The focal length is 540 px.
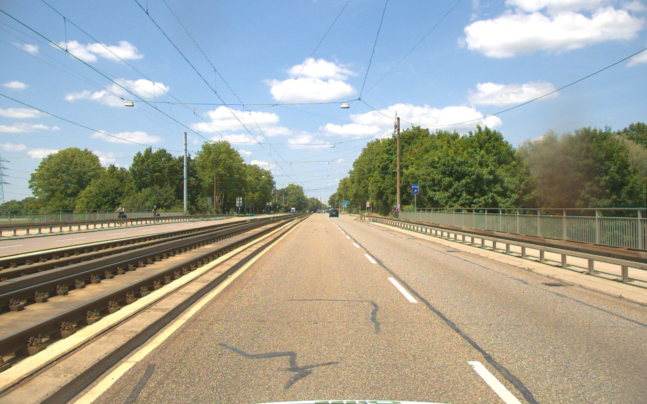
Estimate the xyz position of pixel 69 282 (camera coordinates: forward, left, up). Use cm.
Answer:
(978, 466, -144)

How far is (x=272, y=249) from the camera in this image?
18.4m

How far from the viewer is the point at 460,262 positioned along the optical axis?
1508cm

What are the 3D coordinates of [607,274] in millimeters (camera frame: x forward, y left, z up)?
(11668, -5966, -1551)

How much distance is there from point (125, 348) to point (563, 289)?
7.99 meters

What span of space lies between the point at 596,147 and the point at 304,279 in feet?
215

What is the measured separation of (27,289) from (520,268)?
35.4ft

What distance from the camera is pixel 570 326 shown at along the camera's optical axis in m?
6.97

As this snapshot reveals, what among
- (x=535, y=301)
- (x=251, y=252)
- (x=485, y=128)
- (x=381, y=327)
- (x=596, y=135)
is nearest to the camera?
(x=381, y=327)

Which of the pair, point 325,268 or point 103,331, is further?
point 325,268

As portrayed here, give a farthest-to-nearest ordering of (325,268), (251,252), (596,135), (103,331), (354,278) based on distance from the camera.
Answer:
(596,135) → (251,252) → (325,268) → (354,278) → (103,331)

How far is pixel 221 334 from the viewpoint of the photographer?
20.9 ft

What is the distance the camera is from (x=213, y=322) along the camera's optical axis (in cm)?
711

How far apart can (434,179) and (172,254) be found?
130 ft

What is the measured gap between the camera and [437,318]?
24.2 feet

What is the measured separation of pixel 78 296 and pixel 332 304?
4492mm

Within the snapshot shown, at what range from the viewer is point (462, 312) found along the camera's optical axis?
25.4ft

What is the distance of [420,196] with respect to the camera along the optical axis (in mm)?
64448

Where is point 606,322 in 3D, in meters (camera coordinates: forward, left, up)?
(7.30, -3.73, -1.58)

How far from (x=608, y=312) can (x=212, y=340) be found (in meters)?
5.68

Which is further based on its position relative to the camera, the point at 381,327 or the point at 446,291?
the point at 446,291

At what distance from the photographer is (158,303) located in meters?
7.63
